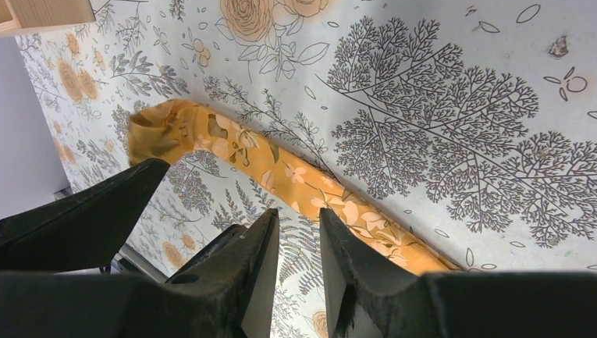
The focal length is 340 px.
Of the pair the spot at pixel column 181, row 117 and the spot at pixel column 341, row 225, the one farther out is the spot at pixel column 181, row 117.
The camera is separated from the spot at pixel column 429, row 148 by 156 mm.
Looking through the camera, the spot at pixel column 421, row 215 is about 173 mm away.
